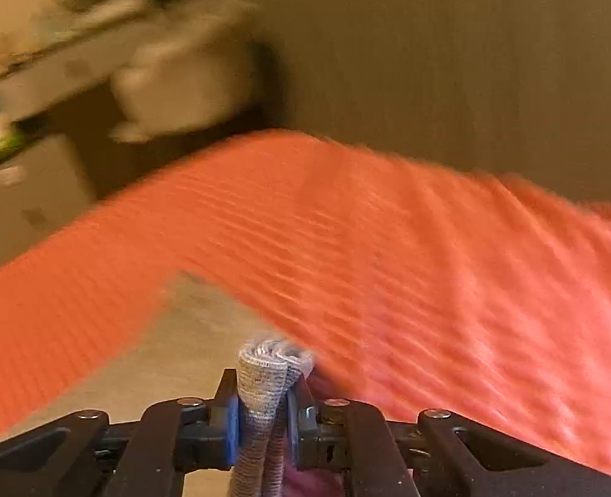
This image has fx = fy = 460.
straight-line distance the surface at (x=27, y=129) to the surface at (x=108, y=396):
1.3 m
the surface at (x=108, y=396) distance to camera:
0.3 m
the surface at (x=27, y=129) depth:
1.3 m
